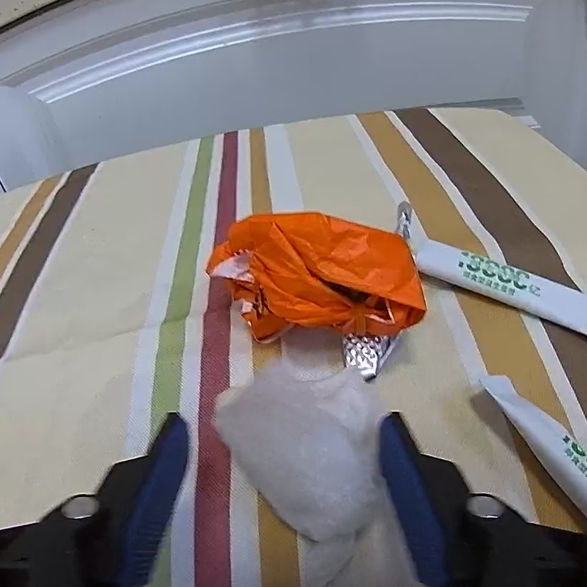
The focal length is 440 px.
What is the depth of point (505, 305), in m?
0.168
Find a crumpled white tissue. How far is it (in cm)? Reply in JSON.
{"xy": [305, 460], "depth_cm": 11.6}
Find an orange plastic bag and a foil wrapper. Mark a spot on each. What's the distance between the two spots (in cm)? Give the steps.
Orange plastic bag: pixel (320, 275), depth: about 13.5 cm
Foil wrapper: pixel (366, 354), depth: about 15.4 cm
Offset in the image plane: about 3.2 cm
Depth offset = 15.4 - 13.5 = 1.9 cm
Straight-line distance = sqrt(offset in the image plane^2 + depth offset^2) = sqrt(3.2^2 + 1.9^2) = 3.7 cm
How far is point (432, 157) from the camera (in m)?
0.263
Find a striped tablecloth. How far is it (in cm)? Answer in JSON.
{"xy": [36, 311], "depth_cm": 21.6}
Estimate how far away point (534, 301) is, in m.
0.158
